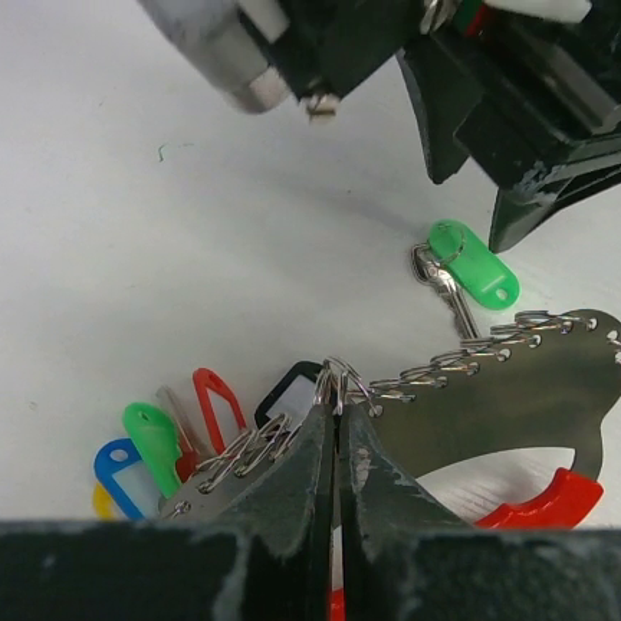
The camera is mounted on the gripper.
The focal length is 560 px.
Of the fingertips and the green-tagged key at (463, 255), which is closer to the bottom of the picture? the fingertips
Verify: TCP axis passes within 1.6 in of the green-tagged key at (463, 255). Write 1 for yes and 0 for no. 0
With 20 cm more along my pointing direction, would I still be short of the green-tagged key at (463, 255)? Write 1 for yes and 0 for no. 0
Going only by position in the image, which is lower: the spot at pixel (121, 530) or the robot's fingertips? the spot at pixel (121, 530)
